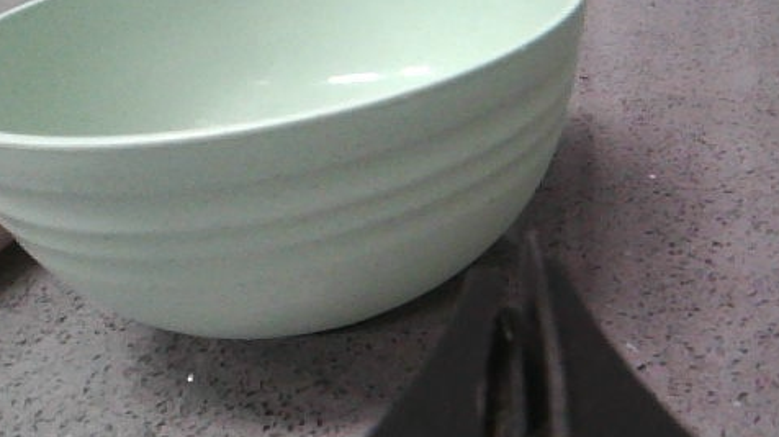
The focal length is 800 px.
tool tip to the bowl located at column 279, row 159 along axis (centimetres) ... 6.0
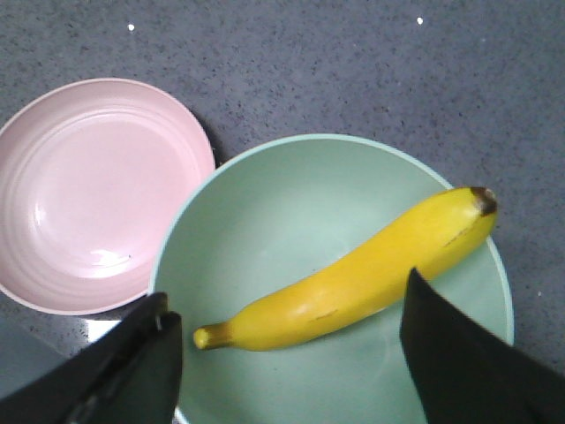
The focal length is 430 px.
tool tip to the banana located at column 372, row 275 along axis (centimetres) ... 13.2
